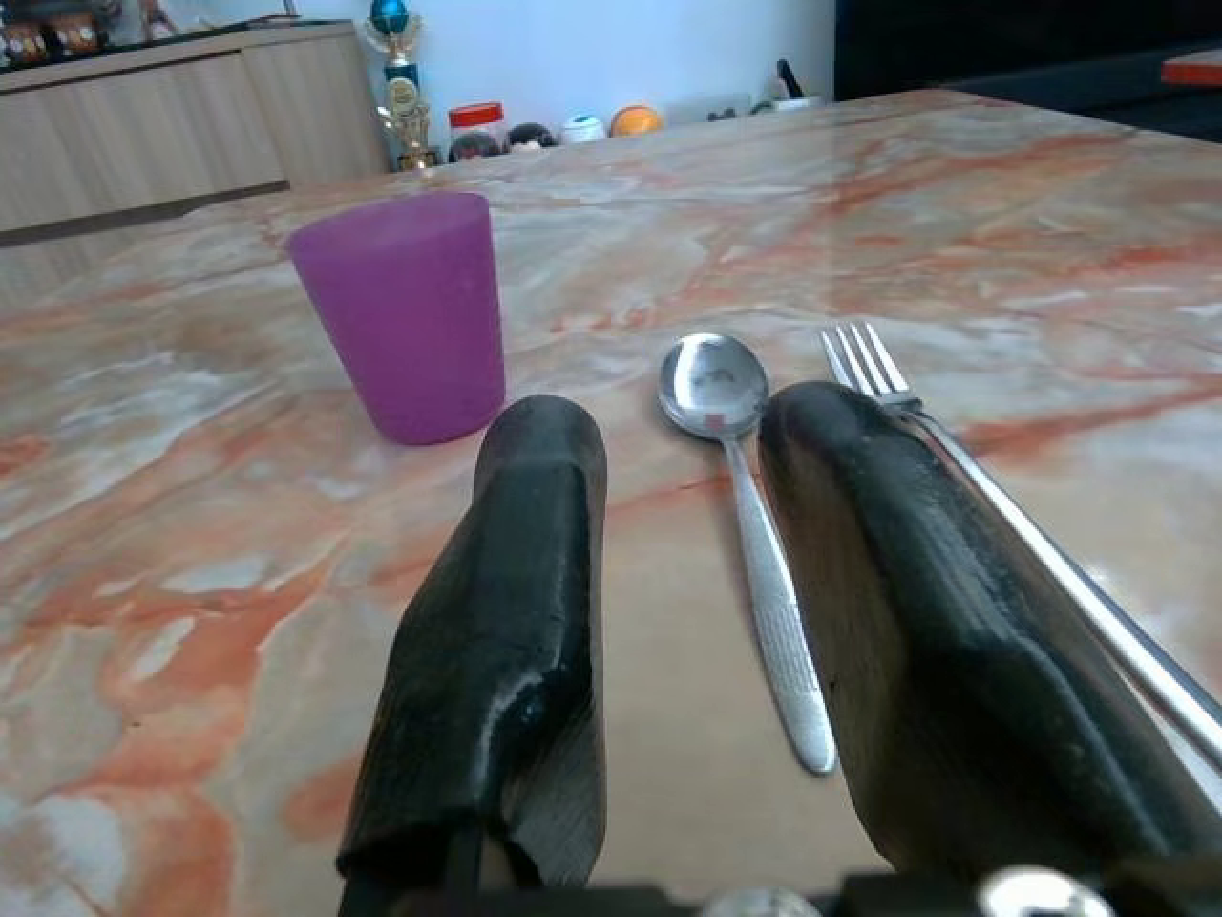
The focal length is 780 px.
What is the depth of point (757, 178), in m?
0.615
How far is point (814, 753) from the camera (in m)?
0.154
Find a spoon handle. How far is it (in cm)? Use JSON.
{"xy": [774, 602], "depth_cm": 19.3}
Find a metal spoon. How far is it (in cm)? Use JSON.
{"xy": [715, 383], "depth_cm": 28.0}
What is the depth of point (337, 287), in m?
0.258
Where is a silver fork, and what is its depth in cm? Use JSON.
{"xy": [860, 358], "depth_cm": 30.1}
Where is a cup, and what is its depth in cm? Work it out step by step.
Pixel: (396, 276)
Opposite edges: (331, 337), (496, 304)
Apparent span = sqrt((496 - 331)**2 + (337 - 304)**2) = 168 px
True span ~ 6.0 cm
Distance from the camera = focal length * true span / apparent span = 780 * 6.0 / 168 = 27.9 cm
